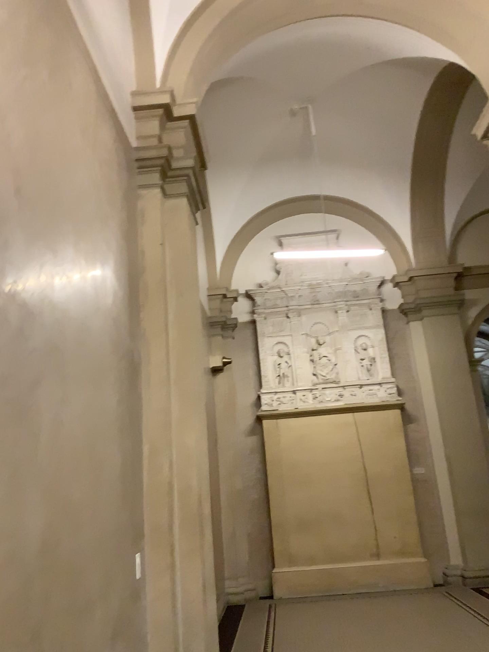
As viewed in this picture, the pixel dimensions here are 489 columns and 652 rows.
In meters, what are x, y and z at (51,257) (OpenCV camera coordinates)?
(-0.87, -0.30, 2.44)

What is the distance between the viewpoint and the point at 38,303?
2.25 m

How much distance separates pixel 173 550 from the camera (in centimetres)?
366

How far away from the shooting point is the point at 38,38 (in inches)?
98.1

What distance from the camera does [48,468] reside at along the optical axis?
2199mm

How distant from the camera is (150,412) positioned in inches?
152

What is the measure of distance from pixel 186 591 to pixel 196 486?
0.68m

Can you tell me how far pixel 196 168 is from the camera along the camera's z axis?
465 centimetres

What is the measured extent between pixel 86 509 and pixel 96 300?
1.12m

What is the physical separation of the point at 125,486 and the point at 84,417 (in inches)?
35.0

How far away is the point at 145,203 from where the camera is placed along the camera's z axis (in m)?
4.32

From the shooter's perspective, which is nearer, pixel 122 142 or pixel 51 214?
pixel 51 214

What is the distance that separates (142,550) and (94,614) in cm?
90

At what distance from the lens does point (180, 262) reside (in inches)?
171

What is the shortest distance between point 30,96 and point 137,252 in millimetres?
1861

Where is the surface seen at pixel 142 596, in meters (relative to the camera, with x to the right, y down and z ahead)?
(-0.63, 1.66, 3.33)

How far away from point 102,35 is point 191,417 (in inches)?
107

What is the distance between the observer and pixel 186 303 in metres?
4.28

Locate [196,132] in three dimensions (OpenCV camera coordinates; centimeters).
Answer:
(-43, -166, 470)
